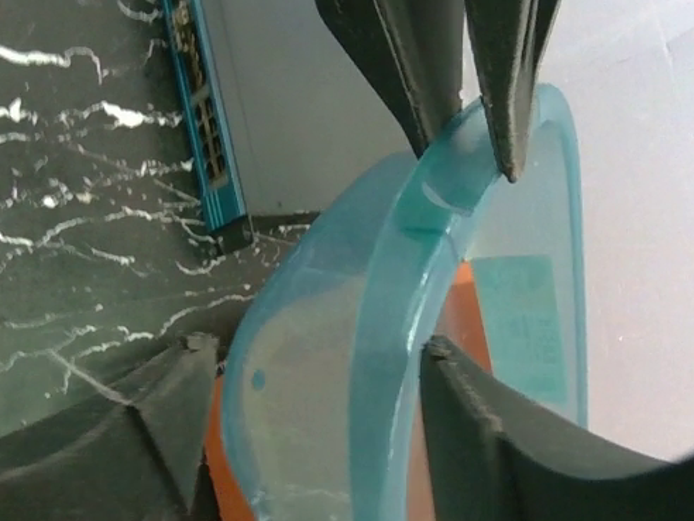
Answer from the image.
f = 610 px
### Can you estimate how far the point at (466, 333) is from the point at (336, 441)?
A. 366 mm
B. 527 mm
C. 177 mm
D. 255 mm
D. 255 mm

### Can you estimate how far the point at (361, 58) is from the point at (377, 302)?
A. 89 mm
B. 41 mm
A. 89 mm

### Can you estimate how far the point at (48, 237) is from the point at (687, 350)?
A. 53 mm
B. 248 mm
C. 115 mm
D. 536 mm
D. 536 mm

